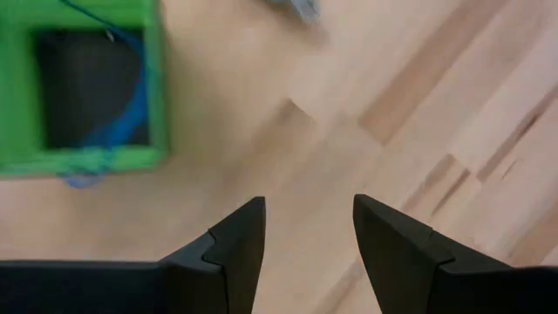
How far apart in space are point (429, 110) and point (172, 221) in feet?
0.743

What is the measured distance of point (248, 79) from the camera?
0.218 m

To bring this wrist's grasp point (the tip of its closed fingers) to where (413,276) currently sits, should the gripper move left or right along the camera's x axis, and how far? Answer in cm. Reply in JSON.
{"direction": "right", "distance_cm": 2.1}

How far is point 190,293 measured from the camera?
1.66 inches

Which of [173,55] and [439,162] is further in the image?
[439,162]

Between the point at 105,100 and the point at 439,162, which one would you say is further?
the point at 439,162

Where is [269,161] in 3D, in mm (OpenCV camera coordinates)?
(-9, 2, 224)

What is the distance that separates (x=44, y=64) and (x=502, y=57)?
1.173 ft

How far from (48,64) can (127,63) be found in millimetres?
55

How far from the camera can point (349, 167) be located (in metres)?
0.230

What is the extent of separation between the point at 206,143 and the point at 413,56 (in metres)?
0.180

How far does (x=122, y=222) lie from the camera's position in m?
0.219

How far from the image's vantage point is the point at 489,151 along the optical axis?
0.238 metres

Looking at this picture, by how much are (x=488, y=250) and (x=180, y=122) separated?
283mm

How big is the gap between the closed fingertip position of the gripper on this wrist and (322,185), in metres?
0.122

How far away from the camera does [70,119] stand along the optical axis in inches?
8.13

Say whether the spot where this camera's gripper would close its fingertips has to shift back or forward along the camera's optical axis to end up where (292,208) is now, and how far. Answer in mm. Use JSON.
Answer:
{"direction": "forward", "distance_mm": 119}

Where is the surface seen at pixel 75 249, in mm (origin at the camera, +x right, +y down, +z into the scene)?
(-160, 70, 217)

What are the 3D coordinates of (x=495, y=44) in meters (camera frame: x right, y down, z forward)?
(0.178, -0.095, 0.231)

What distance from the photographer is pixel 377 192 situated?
233 mm

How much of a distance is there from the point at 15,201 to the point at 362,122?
0.274 meters

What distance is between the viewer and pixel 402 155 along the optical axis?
0.232 m

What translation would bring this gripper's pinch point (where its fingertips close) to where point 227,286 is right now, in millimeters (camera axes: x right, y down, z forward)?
(-21, 8, -50)

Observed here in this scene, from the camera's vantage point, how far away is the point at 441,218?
0.240 metres
